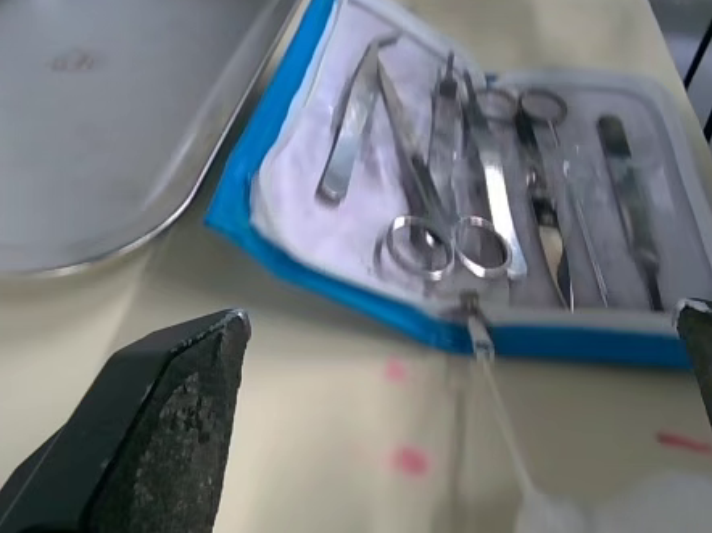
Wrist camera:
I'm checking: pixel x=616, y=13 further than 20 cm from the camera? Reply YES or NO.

YES

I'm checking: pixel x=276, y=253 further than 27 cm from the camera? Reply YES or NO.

NO

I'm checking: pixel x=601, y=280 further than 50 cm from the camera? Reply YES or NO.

NO

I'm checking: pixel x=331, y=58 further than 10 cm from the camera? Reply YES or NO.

YES

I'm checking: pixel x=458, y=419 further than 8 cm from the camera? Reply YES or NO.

YES

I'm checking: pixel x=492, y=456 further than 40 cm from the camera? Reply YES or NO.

NO

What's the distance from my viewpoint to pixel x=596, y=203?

24.0 cm

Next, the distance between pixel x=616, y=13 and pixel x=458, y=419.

29.9 cm

